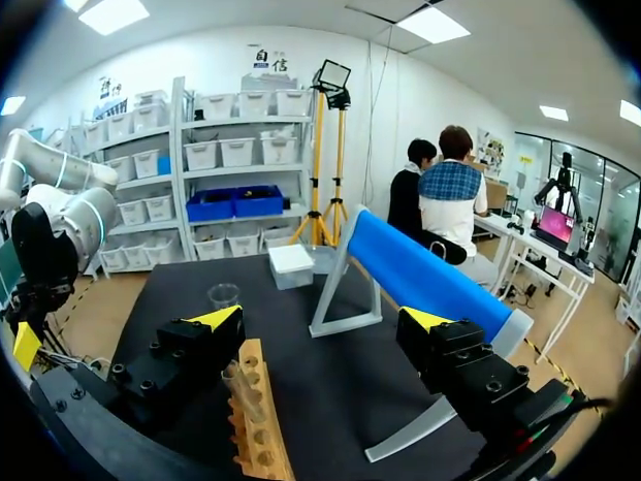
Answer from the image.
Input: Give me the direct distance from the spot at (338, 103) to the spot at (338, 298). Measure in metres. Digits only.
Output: 1.85
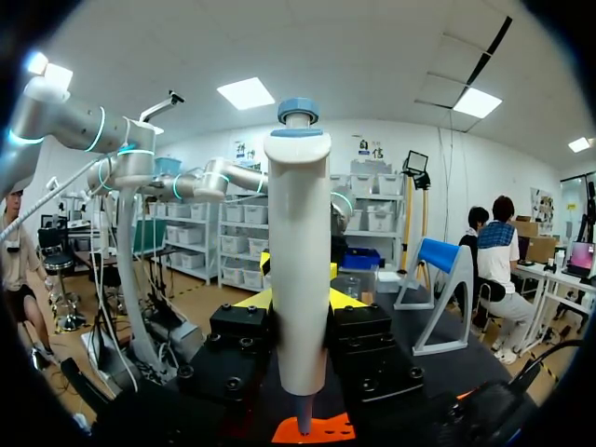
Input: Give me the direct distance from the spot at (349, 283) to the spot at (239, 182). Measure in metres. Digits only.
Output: 0.63
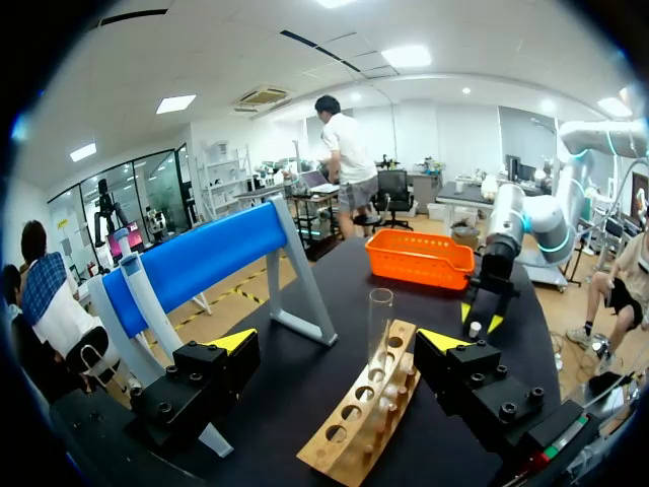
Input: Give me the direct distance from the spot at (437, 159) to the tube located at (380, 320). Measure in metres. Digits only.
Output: 5.11
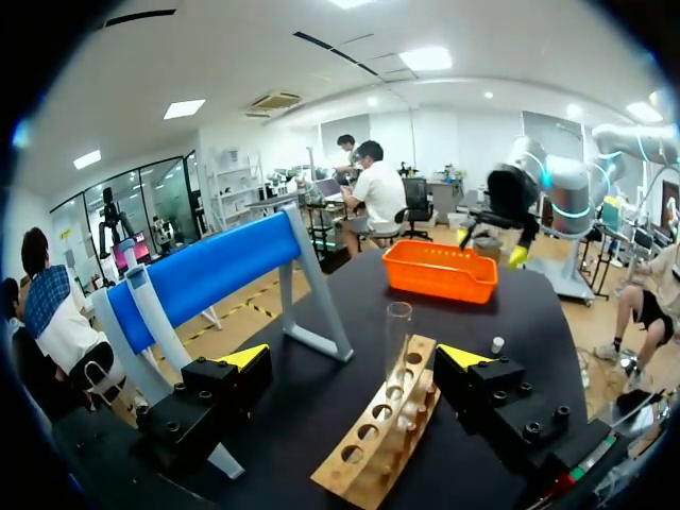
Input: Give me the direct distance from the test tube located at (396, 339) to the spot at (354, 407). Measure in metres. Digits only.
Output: 0.20
